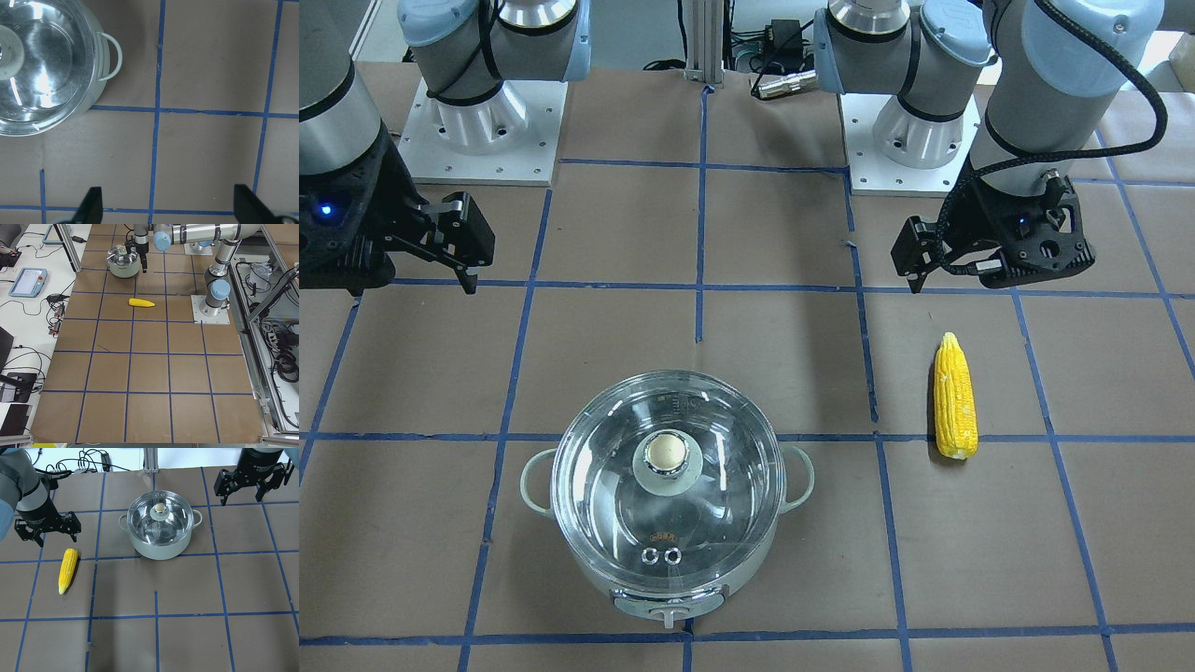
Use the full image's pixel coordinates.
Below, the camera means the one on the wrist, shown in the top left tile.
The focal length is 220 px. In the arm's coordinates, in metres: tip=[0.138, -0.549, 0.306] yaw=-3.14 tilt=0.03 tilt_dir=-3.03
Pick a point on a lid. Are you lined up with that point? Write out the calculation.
Lid: at (51, 70)
Where the gripper would land: (151, 124)
Gap right in the picture ≈ -0.177 m
Gap up in the picture ≈ 0.111 m
Picture right, in the arm's axes = (cos(yaw), sin(yaw)) = (cos(-3.14), sin(-3.14)) = (-1.000, -0.002)
Picture up, in the arm's axes = (-sin(yaw), cos(yaw)) = (0.002, -1.000)
Move = gap right × picture right + gap up × picture up = -0.177 × (-1.000, -0.002) + 0.111 × (0.002, -1.000) = (0.177, -0.111) m
Target = tip + move = (0.138, -0.549) + (0.177, -0.111) = (0.315, -0.660) m
Length of the move = √(0.177² + (-0.111)²) = 0.209 m
Lined up (within 0.02 m)? 0.209 ≥ 0.02, so no
